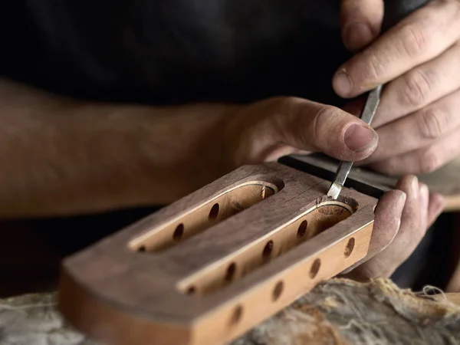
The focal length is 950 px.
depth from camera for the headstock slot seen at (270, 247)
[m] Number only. 0.460
